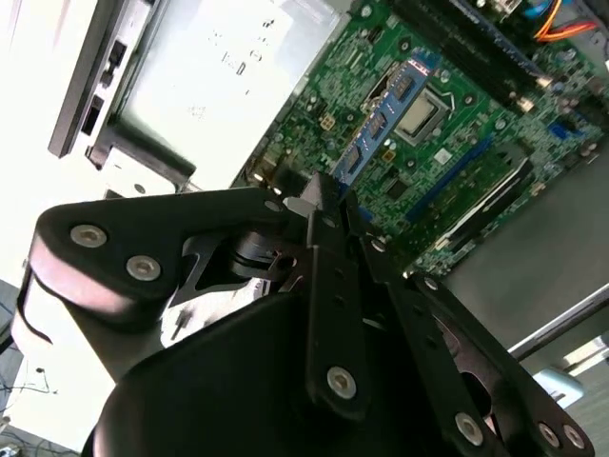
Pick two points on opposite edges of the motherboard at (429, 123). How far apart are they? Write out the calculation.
Physical size ≈ 24.7 cm
Edges: (327, 52), (534, 197)
Size in the image = √((534 - 327)² + (197 - 52)²) = 253 px
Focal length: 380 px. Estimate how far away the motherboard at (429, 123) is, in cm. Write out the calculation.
Distance = focal length · physical size / size in the image = 380 · 24.7 / 253 = 37.1 cm
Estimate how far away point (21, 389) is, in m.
1.787
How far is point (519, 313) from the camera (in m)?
0.322
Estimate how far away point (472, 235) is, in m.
0.397
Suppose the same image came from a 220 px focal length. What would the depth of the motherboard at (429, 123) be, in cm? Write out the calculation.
Distance = focal length · physical size / size in the image = 220 · 24.7 / 253 = 21.5 cm
